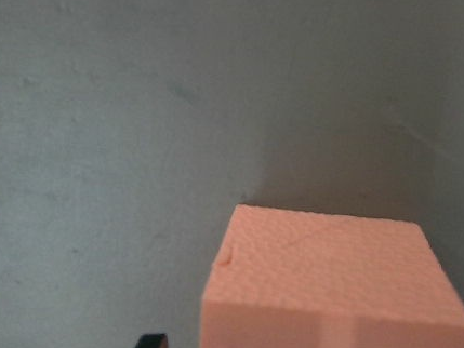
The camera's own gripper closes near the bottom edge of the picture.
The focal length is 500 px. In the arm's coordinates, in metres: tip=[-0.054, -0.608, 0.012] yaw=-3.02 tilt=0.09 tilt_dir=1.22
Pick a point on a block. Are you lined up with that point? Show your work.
Block: pixel (335, 318)
Where the gripper would land: (317, 323)
Offset right in the picture ~ 0.002 m
Offset up in the picture ~ 0.035 m
Picture right, in the arm's axes = (cos(yaw), sin(yaw)) = (cos(-3.02), sin(-3.02)) = (-0.993, -0.121)
Picture up, in the arm's axes = (-sin(yaw), cos(yaw)) = (0.121, -0.993)
Move = offset right * picture right + offset up * picture up = 0.002 * (-0.993, -0.121) + 0.035 * (0.121, -0.993) = (0.002, -0.035) m
Target = tip + move = (-0.054, -0.608) + (0.002, -0.035) = (-0.052, -0.643) m
Distance to move = sqrt(0.002**2 + (-0.035)**2) = 0.035 m
Lined up (within 0.02 m)? 0.035 >= 0.02, so no
